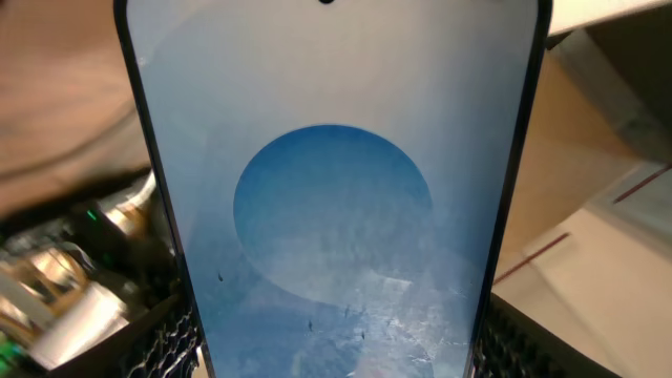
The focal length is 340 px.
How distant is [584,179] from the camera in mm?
860

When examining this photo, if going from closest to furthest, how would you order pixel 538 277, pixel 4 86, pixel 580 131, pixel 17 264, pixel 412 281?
pixel 412 281, pixel 4 86, pixel 17 264, pixel 580 131, pixel 538 277

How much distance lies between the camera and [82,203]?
447mm

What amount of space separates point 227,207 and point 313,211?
20 millimetres

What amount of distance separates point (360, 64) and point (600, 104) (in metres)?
1.027

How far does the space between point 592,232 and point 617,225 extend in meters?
0.166

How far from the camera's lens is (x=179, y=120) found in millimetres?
72

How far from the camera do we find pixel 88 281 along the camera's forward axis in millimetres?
449

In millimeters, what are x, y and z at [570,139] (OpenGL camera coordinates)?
(577, 125, -841)

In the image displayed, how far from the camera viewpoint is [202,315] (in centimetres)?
8.9

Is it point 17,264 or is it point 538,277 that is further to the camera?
point 538,277

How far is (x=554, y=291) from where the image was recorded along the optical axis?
2473 millimetres

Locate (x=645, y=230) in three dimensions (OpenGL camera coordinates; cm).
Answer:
(211.3, -28.3, -232.5)

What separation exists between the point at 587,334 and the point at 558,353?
265.5 cm

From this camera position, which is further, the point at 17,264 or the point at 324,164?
the point at 17,264

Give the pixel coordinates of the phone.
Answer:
(336, 200)

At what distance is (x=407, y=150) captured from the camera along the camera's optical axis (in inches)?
2.87

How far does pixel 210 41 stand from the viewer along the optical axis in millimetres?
66
